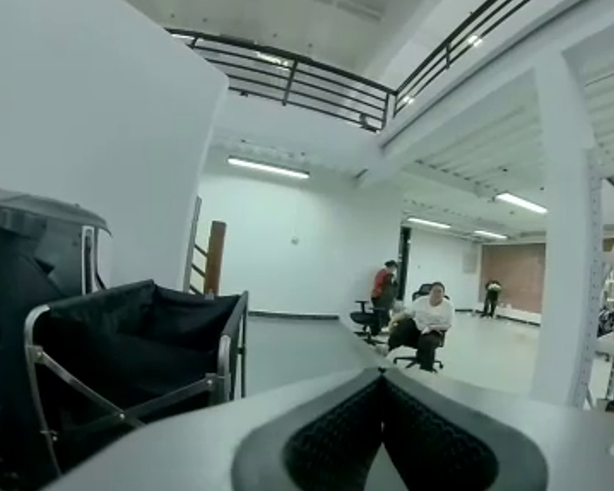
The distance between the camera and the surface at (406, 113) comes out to 2.51 m.
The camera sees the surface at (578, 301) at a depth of 0.72 m.
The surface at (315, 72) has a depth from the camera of 3.41 m.
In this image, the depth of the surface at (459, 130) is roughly 2.03 m.
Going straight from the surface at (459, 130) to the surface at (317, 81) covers 2.29 m.
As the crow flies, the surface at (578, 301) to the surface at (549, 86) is 1.24 m.
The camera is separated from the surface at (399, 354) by 3.14 m.
